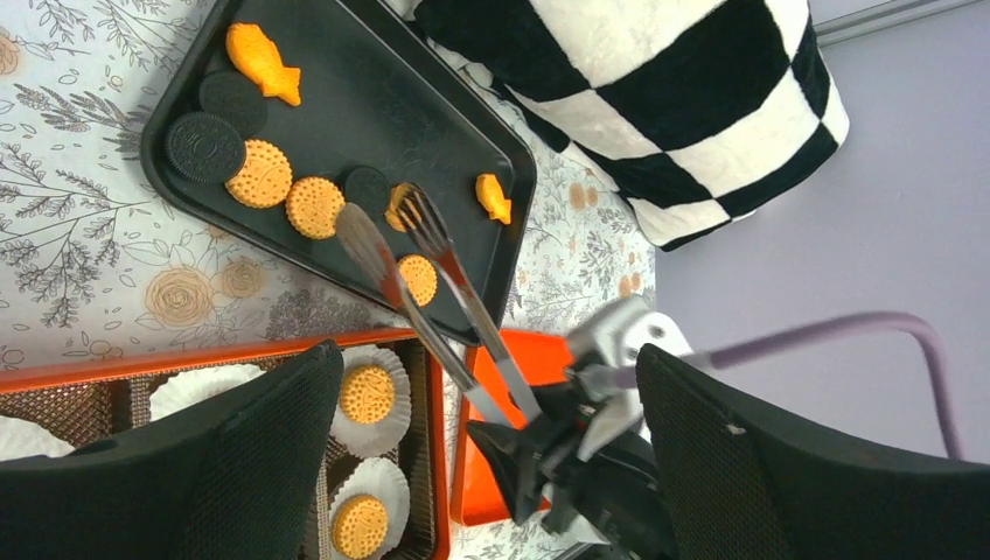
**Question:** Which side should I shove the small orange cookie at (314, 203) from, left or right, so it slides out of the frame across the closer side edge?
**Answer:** right

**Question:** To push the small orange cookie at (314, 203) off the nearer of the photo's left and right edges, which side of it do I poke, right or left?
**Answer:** right

